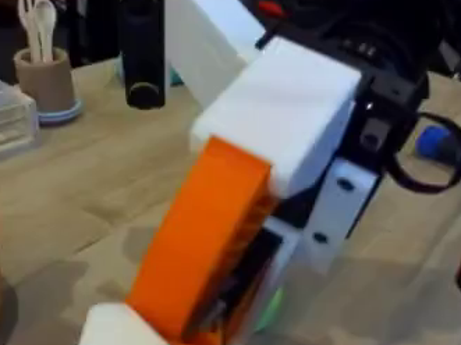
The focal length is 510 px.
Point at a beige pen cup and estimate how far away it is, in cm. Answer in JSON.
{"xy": [45, 77], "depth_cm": 55.4}
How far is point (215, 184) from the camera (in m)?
0.130
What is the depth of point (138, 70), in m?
0.297
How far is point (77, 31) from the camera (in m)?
2.666
